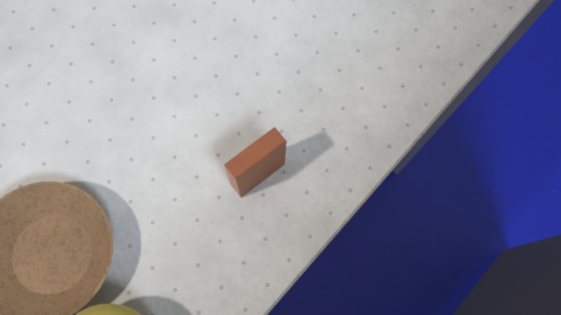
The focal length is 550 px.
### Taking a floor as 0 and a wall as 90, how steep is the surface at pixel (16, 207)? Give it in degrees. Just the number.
46

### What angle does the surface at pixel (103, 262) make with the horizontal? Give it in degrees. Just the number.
46

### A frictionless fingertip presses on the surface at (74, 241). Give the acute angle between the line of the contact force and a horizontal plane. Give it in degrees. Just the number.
90

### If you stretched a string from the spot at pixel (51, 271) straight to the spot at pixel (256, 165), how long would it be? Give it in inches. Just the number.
6.6

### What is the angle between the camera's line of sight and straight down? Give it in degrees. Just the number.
16

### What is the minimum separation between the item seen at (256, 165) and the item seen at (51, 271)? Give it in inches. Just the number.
3.4

